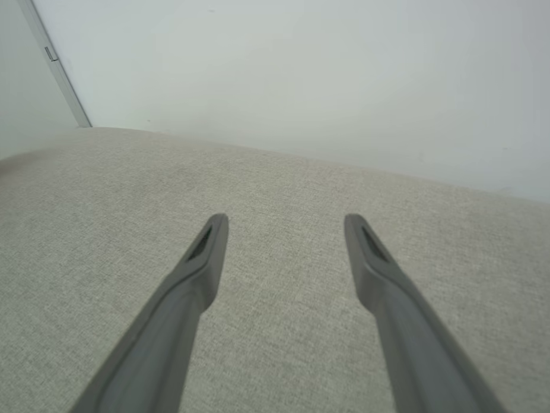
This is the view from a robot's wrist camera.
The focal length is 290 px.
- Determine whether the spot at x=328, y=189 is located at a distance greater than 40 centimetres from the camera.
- No.
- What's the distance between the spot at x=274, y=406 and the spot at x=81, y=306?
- 15.1 centimetres.
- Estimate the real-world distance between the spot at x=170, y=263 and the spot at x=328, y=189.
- 16.7 centimetres.
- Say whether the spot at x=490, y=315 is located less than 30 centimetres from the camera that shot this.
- Yes.
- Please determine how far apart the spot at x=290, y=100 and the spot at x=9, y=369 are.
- 49.5 centimetres.
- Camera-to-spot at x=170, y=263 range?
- 22.9 centimetres.
